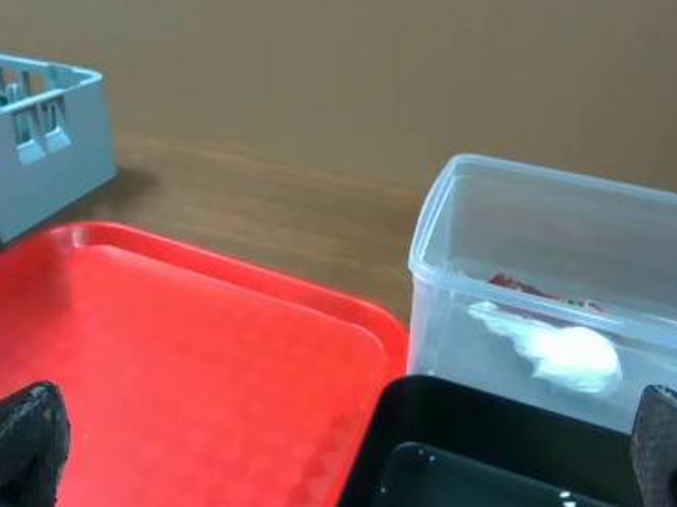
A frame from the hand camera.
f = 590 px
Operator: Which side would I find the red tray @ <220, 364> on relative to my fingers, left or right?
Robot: left
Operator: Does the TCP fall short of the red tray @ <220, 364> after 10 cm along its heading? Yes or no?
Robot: Yes
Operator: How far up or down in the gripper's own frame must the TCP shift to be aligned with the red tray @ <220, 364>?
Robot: Down by 17.4 cm
